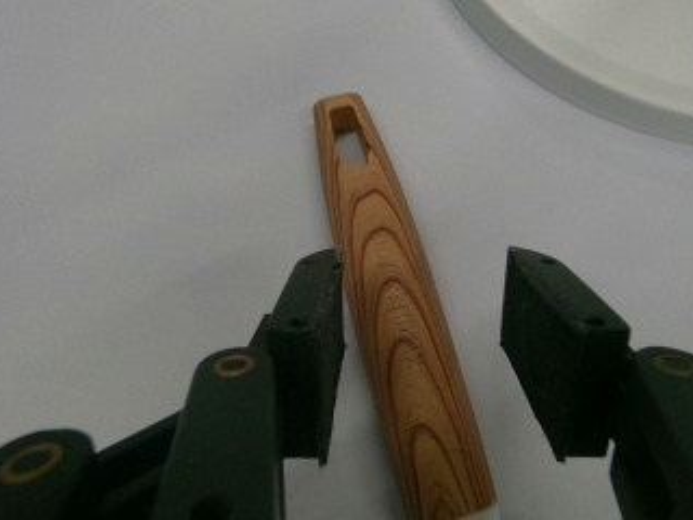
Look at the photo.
### Check: the wooden handle at pixel (x=393, y=326) nearer than 9 inches to camera? Return a boolean.
True

### Find the real distance, not the image one, between the surface at (x=3, y=282) and the wooden handle at pixel (x=393, y=326). Answer in inches.
4.6 inches.

### Camera-to-surface at (x=403, y=486) range, in inches?
4.1 inches.

